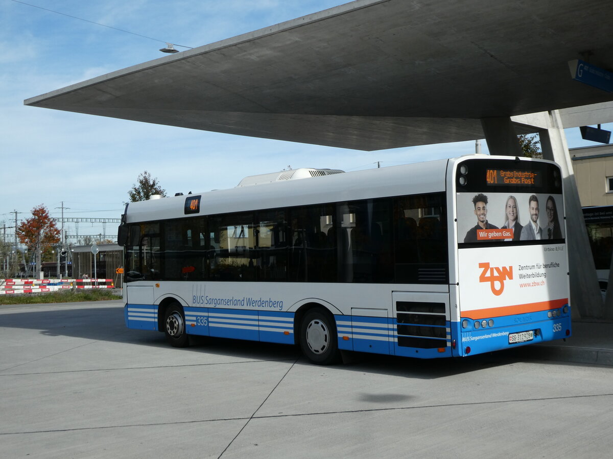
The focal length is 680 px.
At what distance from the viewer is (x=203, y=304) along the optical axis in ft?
41.7

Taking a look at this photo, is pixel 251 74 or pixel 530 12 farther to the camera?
pixel 251 74

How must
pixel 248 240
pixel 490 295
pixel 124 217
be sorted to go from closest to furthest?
pixel 490 295, pixel 248 240, pixel 124 217

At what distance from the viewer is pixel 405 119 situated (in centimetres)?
1714

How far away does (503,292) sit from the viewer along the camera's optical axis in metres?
9.10

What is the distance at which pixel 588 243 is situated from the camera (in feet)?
50.0

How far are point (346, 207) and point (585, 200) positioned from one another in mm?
30582

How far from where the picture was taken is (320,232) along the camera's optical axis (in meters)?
10.5

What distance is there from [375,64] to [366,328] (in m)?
4.96

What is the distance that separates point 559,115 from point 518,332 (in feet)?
29.5

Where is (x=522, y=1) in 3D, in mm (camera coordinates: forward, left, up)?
(9242, -2934, 3101)

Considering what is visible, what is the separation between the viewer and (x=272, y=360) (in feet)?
37.3

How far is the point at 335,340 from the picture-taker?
10.3 metres

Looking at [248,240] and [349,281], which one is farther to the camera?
[248,240]

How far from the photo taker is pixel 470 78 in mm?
12781

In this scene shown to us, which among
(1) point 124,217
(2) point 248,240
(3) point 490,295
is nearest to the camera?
(3) point 490,295

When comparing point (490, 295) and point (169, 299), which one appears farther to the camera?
point (169, 299)

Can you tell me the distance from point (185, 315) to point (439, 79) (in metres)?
6.64

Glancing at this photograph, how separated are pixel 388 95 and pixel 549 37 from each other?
4.24 m

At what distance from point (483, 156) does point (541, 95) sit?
5636 mm

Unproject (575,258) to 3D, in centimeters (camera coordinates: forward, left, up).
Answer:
(1523, -602, -65)

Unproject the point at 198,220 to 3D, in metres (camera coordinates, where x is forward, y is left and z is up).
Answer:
(12.88, 2.04, 0.17)

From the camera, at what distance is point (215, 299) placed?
12430mm
